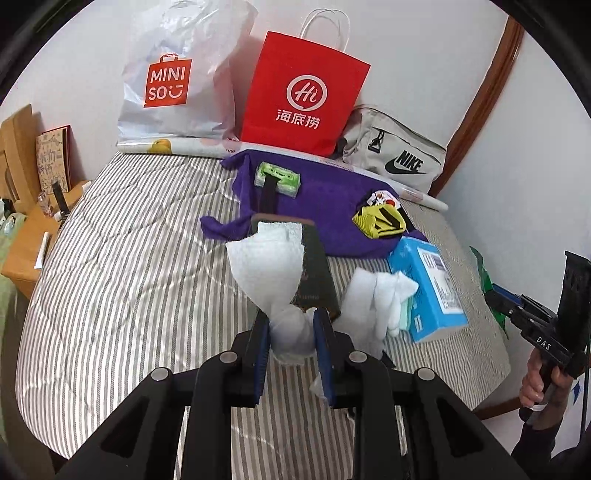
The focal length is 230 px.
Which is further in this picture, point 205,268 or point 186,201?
point 186,201

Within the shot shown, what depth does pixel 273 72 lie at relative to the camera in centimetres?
33.6

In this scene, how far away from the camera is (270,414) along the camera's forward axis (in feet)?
0.585

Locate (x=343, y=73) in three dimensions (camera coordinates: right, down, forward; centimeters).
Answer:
(10.7, -38.0, 34.9)

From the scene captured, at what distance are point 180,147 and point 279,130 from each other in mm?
218

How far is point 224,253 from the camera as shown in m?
0.279

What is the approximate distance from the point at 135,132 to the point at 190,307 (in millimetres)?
375

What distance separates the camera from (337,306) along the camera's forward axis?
0.669ft

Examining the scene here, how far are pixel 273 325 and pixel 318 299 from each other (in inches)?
4.01

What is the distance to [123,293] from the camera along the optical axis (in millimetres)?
200

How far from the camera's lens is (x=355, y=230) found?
382 millimetres

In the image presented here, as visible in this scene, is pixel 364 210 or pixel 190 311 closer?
pixel 190 311

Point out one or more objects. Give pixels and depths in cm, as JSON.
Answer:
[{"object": "blue tissue box", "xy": [429, 288], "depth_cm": 27.0}, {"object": "red paper bag", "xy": [303, 96], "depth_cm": 38.6}, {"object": "grey Nike bag", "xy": [395, 155], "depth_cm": 49.1}, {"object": "green tissue pack", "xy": [282, 178], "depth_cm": 37.2}, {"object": "Miniso plastic bag", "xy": [173, 78], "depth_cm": 26.0}, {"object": "yellow-black pouch", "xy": [381, 220], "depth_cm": 40.2}]

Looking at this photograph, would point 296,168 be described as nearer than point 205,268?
No

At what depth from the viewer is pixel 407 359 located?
25.9 centimetres

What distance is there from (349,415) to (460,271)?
45.9 cm

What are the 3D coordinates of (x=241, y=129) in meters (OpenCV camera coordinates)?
(-0.116, -0.294, 0.456)

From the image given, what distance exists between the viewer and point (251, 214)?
26.6 centimetres
